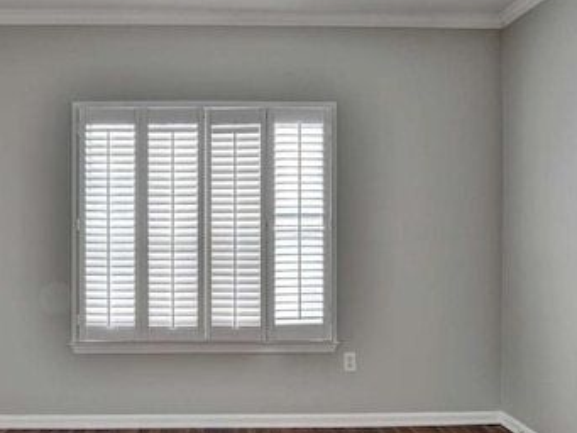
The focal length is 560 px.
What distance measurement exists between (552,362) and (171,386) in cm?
219

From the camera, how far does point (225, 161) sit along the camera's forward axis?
3.30m

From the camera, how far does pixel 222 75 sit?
3471 millimetres

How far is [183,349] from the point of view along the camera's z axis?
332 centimetres

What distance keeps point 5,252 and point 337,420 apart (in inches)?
90.9

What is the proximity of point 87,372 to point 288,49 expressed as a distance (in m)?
2.36

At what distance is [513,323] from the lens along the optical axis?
3533mm

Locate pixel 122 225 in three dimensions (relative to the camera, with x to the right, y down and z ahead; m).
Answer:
(-0.99, 0.06, 3.23)

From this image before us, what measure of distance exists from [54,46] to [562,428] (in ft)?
11.9

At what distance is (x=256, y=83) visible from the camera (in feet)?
11.4

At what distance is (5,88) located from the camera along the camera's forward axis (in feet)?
10.9

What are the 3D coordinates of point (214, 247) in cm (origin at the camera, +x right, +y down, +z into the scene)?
(-45, 19, 329)

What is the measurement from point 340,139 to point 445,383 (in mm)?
1676

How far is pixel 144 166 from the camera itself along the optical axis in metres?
3.25

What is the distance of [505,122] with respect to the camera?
365 cm

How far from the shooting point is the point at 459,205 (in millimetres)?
3625

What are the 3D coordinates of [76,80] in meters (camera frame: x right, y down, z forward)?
(-1.32, -0.84, 3.39)

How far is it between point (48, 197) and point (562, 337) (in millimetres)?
3046
